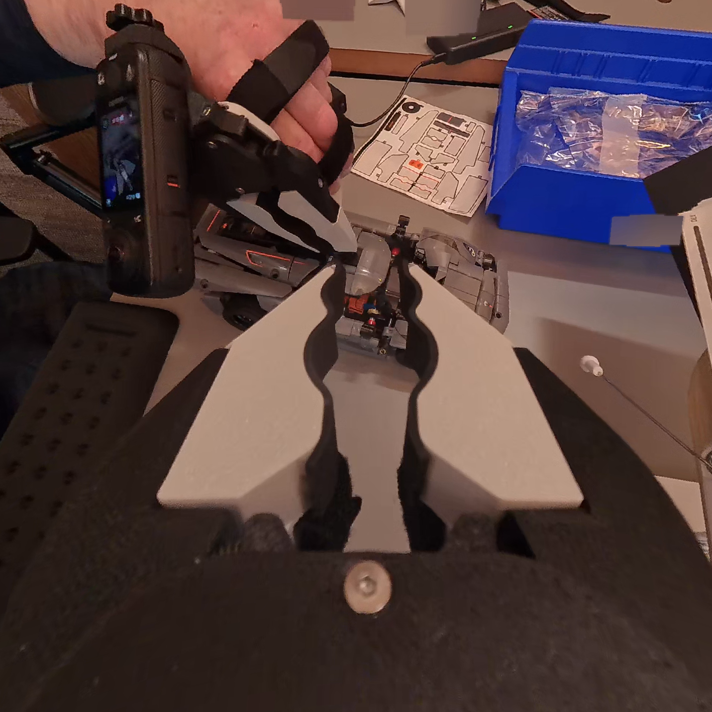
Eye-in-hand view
Is the spot at (93, 31) or is the spot at (57, 132) the farther one from the camera?

spot at (57, 132)

Estimate the camera's range to the spot at (583, 322). Answer in centimeters. Number only.

37

Work out how far the spot at (396, 372) is from the camera's viewpoint. Answer in centimeters. Number only.

37

depth of the spot at (119, 406)
Answer in centimeters. Number only.

36

How far does the camera sit from the spot at (216, 404)? Answer in centimeters. Number only.

8

What distance is the spot at (82, 29) from the camera at? Answer in centimeters. Number only.

22

The spot at (93, 31) and the spot at (119, 406): distance? Answer in centimeters. Number only.

27

